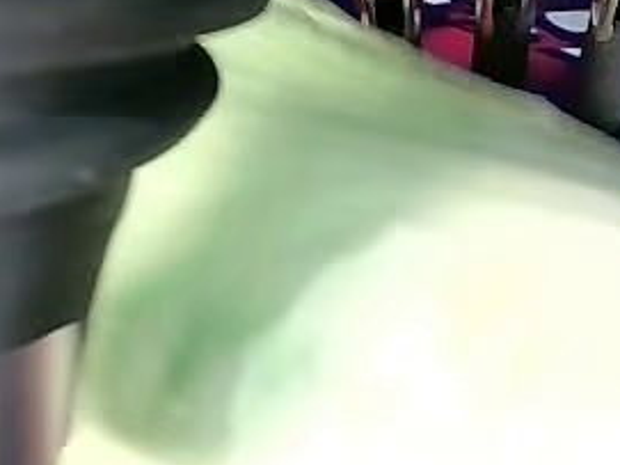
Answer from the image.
Please tell me the depth of the spot at column 88, row 262 as seen from the camera. Use a full sentence.
In this image, the depth of the spot at column 88, row 262 is roughly 2.8 inches.
Find the distance between the spot at column 69, row 83 and the camera. Use a full sentence.
In camera coordinates, the spot at column 69, row 83 has a depth of 2.3 inches.
I'd like the distance from the camera to the spot at column 21, row 312. Use a full sentence.
The estimated depth of the spot at column 21, row 312 from the camera is 2.7 inches.
Say the depth of the spot at column 197, row 67. Use a full sentence.
The picture puts the spot at column 197, row 67 at a depth of 2.7 inches.
Need depth of the spot at column 8, row 388 from the camera. Use a full sentence.
The spot at column 8, row 388 lies at roughly 2.9 inches from the camera.
Is the spot at column 3, row 461 less than 1 inch away from where the picture was taken? Return a boolean.
False
What's the z-distance of the spot at column 202, row 62 from the camera? Use a full sentence.
The camera sees the spot at column 202, row 62 at a depth of 2.8 inches.
